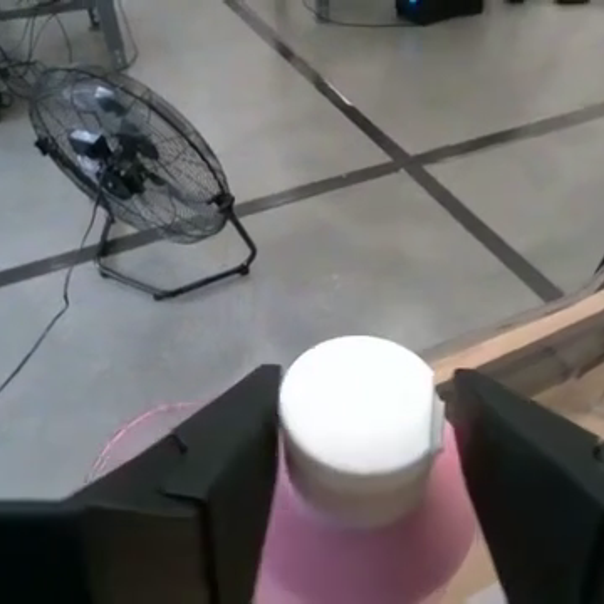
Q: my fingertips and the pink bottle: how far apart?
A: Around 2.6 centimeters.
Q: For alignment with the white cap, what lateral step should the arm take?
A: Left by 0.3 centimeters.
